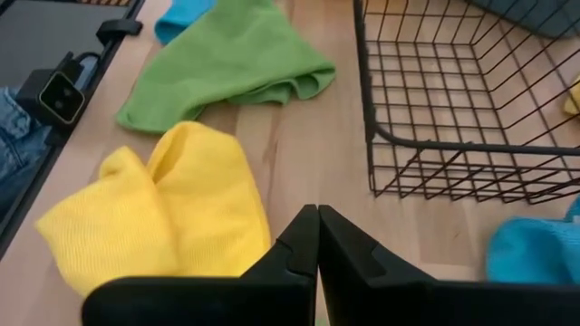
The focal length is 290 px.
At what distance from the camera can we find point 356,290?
6.5 cm

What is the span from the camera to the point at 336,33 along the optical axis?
40.2 centimetres

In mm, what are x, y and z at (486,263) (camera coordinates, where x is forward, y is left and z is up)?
(245, -164, -84)

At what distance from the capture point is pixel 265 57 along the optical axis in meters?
0.331

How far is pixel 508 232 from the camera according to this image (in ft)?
0.782

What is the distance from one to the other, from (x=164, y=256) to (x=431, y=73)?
14.07 inches

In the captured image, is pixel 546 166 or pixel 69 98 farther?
pixel 69 98

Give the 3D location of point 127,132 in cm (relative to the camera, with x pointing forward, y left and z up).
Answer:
(32.3, 18.2, 3.5)

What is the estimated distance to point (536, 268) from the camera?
0.231m

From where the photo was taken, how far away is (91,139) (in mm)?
319

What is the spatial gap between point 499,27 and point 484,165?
0.802ft

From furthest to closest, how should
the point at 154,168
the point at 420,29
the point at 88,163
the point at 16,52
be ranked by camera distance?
the point at 16,52 → the point at 420,29 → the point at 88,163 → the point at 154,168

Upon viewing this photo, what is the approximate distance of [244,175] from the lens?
270 mm

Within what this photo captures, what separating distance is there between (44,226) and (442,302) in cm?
27.5

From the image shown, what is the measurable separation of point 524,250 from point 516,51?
0.287 meters

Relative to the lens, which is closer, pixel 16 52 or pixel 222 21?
pixel 222 21

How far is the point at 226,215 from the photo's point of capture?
0.253 metres
